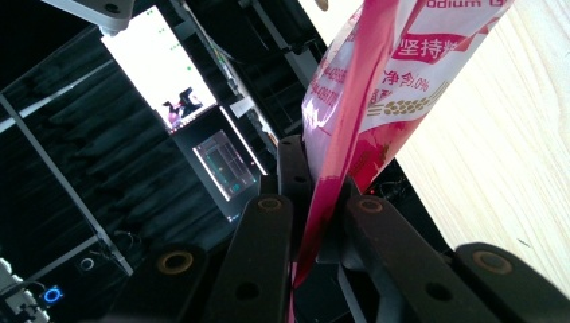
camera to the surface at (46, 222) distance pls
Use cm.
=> 223 centimeters
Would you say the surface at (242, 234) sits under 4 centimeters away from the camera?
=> no
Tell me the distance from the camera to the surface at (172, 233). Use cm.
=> 228 centimeters
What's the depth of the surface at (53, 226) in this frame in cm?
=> 223 centimeters
